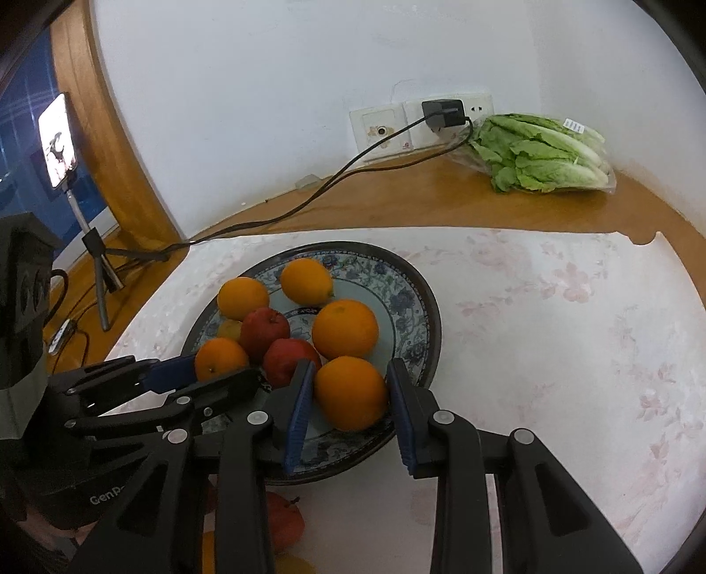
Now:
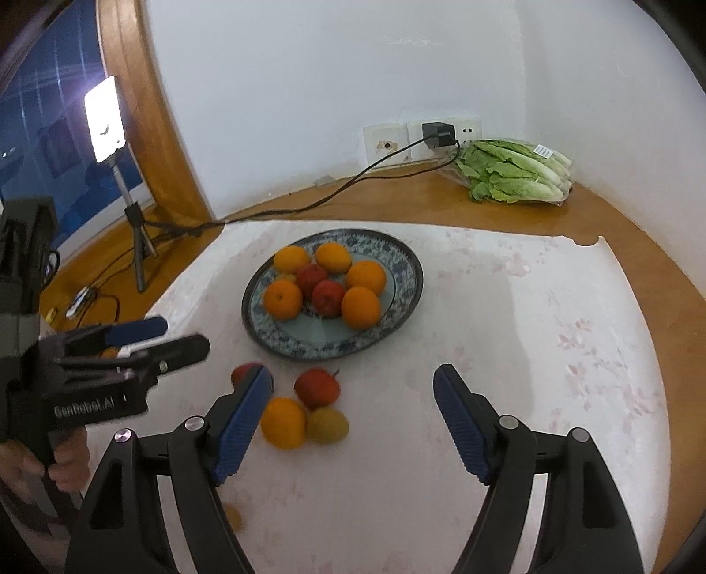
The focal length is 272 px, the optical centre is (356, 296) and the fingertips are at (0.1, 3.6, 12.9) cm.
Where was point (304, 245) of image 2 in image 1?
[264, 271]
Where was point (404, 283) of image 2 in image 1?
[410, 332]
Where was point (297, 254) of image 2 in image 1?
[247, 291]
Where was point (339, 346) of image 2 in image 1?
[310, 459]
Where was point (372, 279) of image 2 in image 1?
[355, 331]
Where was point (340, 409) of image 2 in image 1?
[306, 556]
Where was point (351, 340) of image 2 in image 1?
[328, 448]
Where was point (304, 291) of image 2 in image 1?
[251, 354]
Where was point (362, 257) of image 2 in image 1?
[344, 286]
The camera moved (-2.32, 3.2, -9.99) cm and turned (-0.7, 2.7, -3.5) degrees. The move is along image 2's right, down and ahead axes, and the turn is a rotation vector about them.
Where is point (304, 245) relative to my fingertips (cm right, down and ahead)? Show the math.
Match in image 1: (264, 271)
Lens distortion: small
Without the rotation = (264, 271) rotated by (0.7, -2.7, 3.5) degrees = (251, 261)
Shift in x = 251 - 304 = -53 px
Pixels from centre = 251 - 356 = -105 px
Depth = (focal length * move right - pixels from centre * move ahead) / shift = (272 * (-2.32) - (-105) * (-9.99)) / (-53) = (-631.04 - 1048.95) / (-53) = -1679.99 / (-53) = 31.7 cm
Right of the camera: about -6.2 cm
Down from the camera: about -6.0 cm
Offset = (right, down, depth) - fingertips = (-6.2, -6.0, 31.7) - (0.1, 3.6, 12.9) = (-6.3, -9.6, 18.8) cm
Between the fingers? no
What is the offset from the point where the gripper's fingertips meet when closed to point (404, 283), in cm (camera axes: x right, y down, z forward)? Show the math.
Match in image 1: (410, 332)
Lens distortion: small
Without the rotation = (410, 332) rotated by (0.7, -2.7, 3.5) degrees = (395, 331)
Shift in y = 331 - 283 = 48 px
Pixels from centre = 331 - 296 = 35 px
Depth = (focal length * move down - pixels from centre * move ahead) / shift = (272 * 3.2 - 35 * (-9.99)) / 48 = (870.4 - (-349.65)) / 48 = 1220.05 / 48 = 25.4 cm
Right of the camera = (x - centre x) * depth / focal length = (404 - 356) * 25.4 / 272 = 4.5 cm
Down from the camera = (y - centre y) * depth / focal length = (283 - 296) * 25.4 / 272 = -1.2 cm
Offset = (right, down, depth) - fingertips = (4.5, -1.2, 25.4) - (0.1, 3.6, 12.9) = (4.4, -4.8, 12.5) cm
Between the fingers? no
